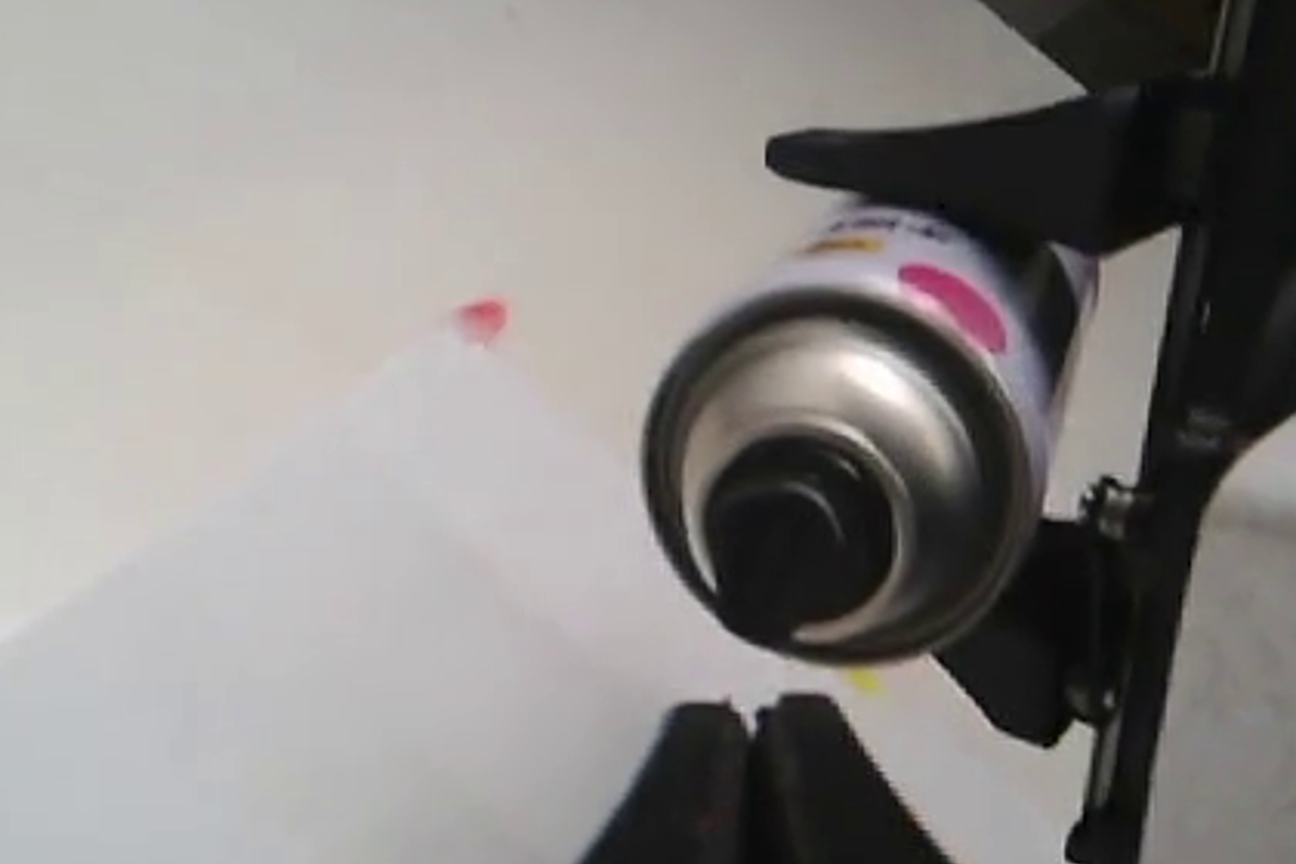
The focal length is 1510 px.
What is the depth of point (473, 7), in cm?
56.5
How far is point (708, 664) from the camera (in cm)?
40.2
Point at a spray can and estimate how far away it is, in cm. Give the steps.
Pixel: (853, 427)
Edges: (662, 385), (1045, 480)
Size in the image = √((1045 − 662)² + (480 − 385)²) = 395 px
Actual size ≈ 5.6 cm
Depth = focal length × actual size ÷ size in the image = 1510 × 5.6 ÷ 395 = 21.4 cm
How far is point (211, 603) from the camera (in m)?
0.338
